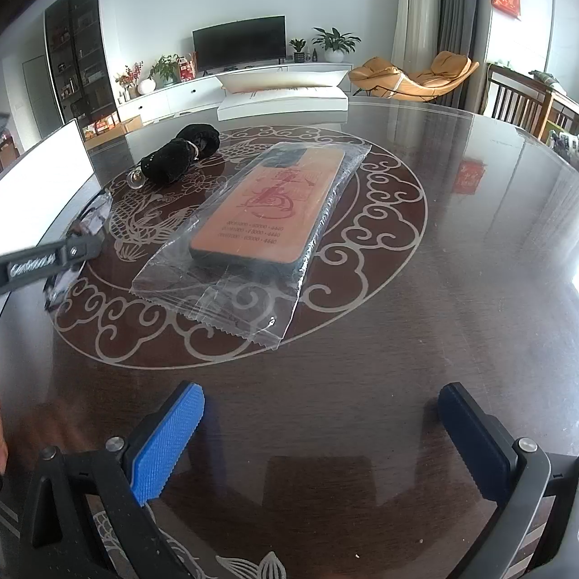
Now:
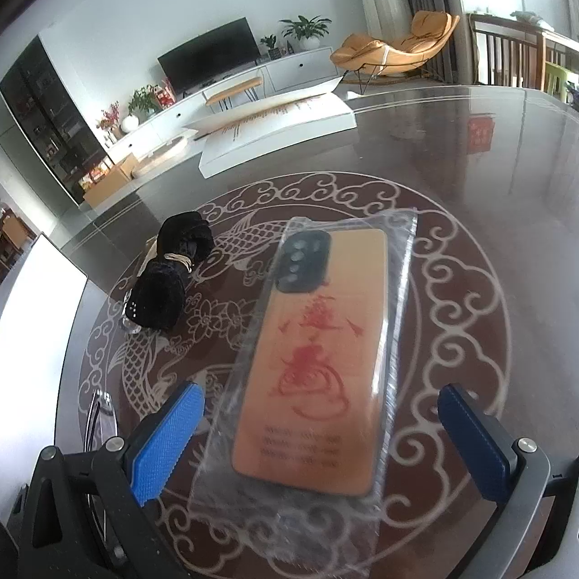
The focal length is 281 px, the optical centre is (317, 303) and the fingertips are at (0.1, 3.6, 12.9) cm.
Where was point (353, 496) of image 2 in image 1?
[283, 266]
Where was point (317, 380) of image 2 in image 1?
[275, 201]
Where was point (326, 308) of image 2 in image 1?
[292, 173]
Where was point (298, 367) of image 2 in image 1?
[263, 195]
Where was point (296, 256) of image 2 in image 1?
[279, 153]
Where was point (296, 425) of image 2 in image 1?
[251, 221]
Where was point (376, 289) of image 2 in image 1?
[331, 169]
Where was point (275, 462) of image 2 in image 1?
[226, 240]
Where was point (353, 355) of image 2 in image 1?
[304, 193]
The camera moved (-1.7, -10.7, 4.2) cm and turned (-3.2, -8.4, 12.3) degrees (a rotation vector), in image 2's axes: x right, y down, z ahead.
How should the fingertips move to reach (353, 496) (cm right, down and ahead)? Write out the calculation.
In image 1: (283, 266)
Lens distortion: too large to triangulate
Estimated depth ≈ 10.8 cm
Right of the camera ≈ 1.7 cm
Down from the camera ≈ 9.0 cm
Offset = (right, down, depth) − fingertips = (1.7, 9.0, 10.8) − (0.1, 3.6, 12.9) = (1.6, 5.4, -2.1) cm
Between the fingers? no
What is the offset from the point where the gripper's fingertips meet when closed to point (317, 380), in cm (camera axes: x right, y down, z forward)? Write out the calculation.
In image 1: (275, 201)
Lens distortion: small
Without the rotation = (275, 201) rotated by (3.2, 8.4, -12.3) degrees = (293, 192)
Disparity in y = 192 − 380 = -188 px
Pixels from centre = 192 − 303 = -111 px
Depth = (focal length × move down − pixels from centre × move ahead) / disparity = (281 × (-10.7) − (-111) × 4.2) / (-188) = (-3006.7 − (-466.2)) / (-188) = -2540.5 / (-188) = 13.5 cm
Right of the camera = (x − centre x) × depth / focal length = (317 − 317) × 13.5 / 281 = 0.0 cm
Down from the camera = (y − centre y) × depth / focal length = (380 − 303) × 13.5 / 281 = 3.7 cm
Offset = (right, down, depth) − fingertips = (0.0, 3.7, 13.5) − (0.1, 3.6, 12.9) = (-0.1, 0.1, 0.6) cm
Between the fingers? maybe
